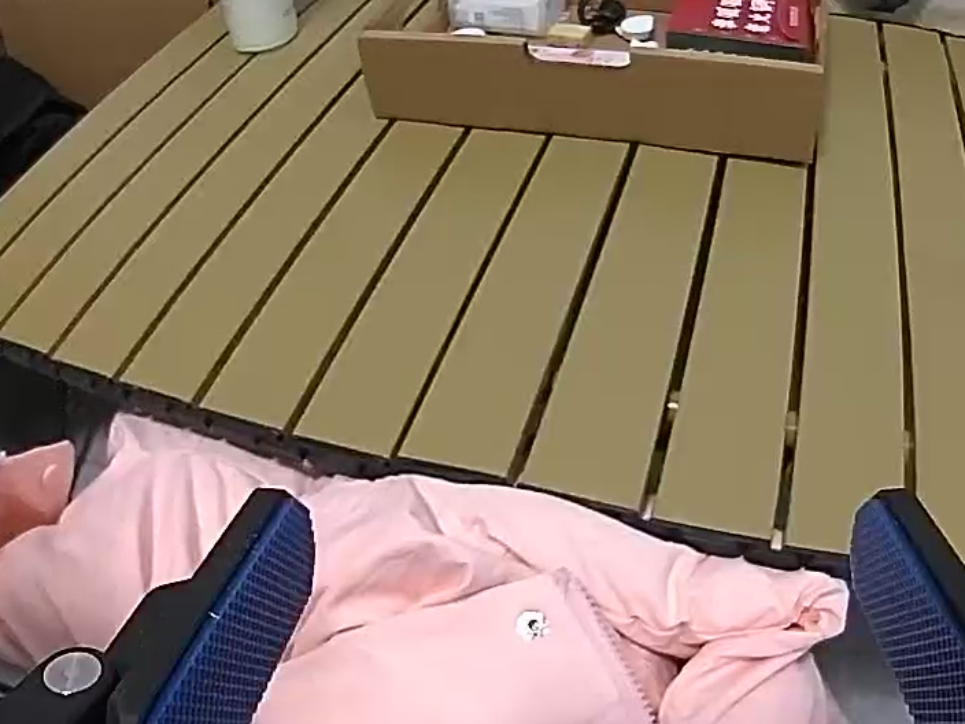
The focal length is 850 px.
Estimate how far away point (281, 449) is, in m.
0.388
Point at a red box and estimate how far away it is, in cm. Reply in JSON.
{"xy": [746, 19], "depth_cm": 61.6}
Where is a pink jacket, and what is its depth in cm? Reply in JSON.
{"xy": [459, 632], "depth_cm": 27.5}
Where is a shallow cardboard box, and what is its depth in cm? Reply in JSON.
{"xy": [598, 100], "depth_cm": 53.7}
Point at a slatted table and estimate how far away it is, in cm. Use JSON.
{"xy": [942, 302], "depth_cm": 44.6}
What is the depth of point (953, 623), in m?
0.081
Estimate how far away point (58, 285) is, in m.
0.467
